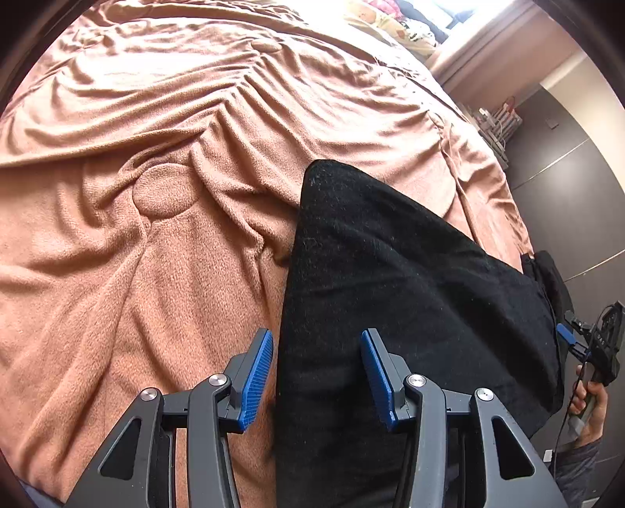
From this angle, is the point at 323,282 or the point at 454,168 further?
the point at 454,168

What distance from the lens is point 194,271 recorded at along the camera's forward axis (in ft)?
0.434

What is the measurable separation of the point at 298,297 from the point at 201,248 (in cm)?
7.0

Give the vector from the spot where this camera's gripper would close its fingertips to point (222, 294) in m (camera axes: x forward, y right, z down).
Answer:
(0.002, -0.052, -0.021)

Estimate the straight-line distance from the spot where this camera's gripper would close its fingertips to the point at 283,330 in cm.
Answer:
2.2

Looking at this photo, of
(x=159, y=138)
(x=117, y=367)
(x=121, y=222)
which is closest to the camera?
(x=117, y=367)

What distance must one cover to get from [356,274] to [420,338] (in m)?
0.059

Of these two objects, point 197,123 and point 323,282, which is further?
point 197,123

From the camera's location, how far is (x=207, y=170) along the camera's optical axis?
0.503 feet

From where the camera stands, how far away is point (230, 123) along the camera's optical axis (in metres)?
0.179

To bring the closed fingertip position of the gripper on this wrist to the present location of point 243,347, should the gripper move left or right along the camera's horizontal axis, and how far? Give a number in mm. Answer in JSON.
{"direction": "left", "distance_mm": 39}

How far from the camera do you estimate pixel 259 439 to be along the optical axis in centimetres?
10.6

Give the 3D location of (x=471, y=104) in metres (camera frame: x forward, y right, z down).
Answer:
(1.072, 1.071, -1.135)

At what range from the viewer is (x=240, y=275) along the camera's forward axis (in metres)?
0.144

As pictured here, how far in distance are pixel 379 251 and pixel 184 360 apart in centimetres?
12.7

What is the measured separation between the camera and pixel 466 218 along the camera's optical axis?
1.051 ft

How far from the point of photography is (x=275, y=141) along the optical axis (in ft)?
0.634

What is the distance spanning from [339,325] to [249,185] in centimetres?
12.1

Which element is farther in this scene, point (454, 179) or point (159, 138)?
point (454, 179)

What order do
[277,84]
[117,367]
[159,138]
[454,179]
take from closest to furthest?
[117,367]
[159,138]
[277,84]
[454,179]

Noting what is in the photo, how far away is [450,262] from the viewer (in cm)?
18.0

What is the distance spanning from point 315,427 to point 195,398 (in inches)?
2.50

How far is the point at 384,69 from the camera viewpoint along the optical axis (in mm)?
400

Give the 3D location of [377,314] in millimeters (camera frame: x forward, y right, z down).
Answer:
(129, 36, 24)

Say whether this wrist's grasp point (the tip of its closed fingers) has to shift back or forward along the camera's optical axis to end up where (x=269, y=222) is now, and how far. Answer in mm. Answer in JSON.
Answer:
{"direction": "forward", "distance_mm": 29}

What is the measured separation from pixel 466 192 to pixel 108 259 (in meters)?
0.499

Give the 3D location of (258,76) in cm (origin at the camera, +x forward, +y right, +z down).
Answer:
(23.6, -7.2, -25.7)
